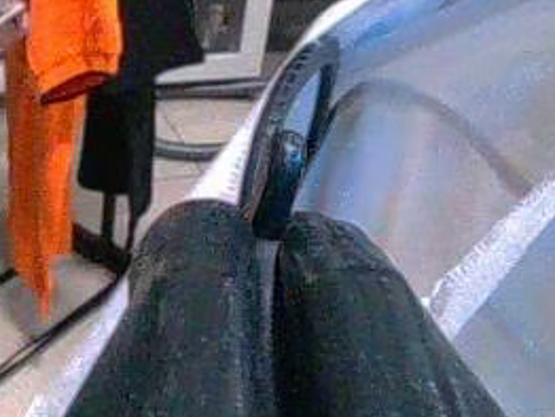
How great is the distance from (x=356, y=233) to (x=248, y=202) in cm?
1.8

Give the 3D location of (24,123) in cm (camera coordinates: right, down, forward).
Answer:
(-29.4, -9.8, 96.5)

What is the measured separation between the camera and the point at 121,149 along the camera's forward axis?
1106mm

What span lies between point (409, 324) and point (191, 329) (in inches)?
0.76

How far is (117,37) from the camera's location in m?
0.83

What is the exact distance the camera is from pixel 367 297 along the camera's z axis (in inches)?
3.06

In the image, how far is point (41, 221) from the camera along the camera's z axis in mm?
1031

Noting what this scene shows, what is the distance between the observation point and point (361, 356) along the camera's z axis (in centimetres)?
7.1

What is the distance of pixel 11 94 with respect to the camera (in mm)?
969

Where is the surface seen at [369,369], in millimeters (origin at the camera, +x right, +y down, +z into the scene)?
(7, 13, 69)

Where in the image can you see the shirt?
[524,174]

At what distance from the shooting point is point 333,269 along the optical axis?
8.2cm

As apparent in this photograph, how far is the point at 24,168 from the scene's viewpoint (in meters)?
1.01
